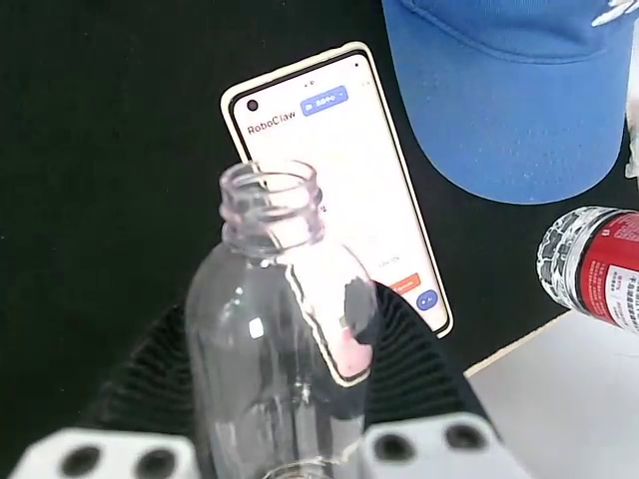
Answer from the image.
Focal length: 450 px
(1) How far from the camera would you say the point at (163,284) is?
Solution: 21.3 cm.
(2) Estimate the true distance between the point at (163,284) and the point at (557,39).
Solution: 20.8 cm.
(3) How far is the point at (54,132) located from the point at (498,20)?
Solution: 19.0 cm.
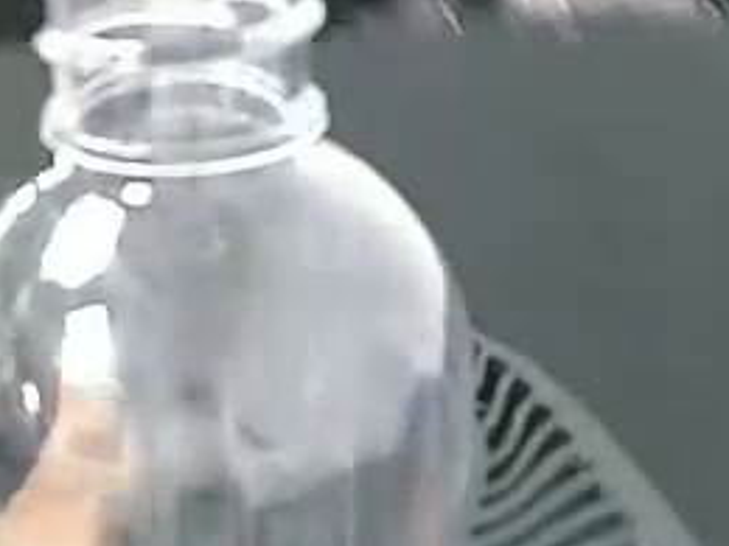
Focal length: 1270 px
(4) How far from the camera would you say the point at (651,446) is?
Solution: 33.0 cm.
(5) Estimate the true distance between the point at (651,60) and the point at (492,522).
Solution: 35.5 cm.
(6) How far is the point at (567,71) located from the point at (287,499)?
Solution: 35.0 cm.
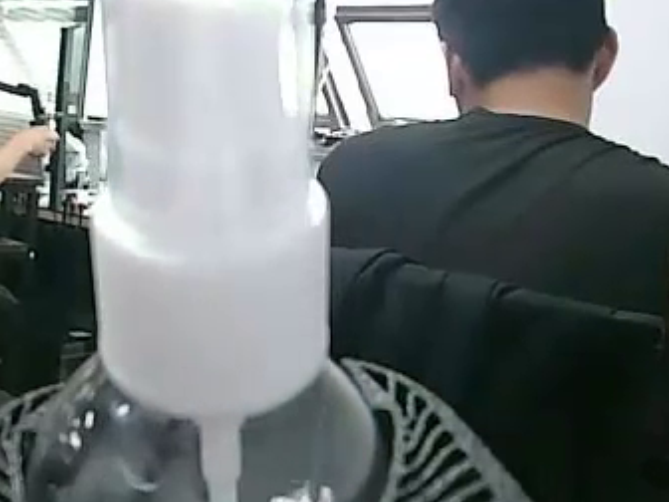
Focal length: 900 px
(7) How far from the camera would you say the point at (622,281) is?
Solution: 73.8 cm.
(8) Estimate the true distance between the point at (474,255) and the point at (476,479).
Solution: 67.7 cm.
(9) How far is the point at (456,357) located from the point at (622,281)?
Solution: 16.5 cm.
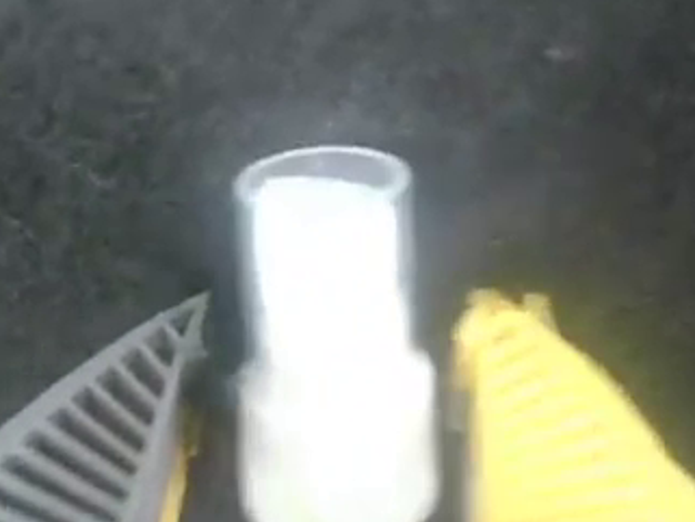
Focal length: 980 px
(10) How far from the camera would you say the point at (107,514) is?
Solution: 9.3 cm.
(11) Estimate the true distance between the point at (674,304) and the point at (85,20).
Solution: 7.4 cm.
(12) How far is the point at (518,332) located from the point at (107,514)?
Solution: 4.8 cm.
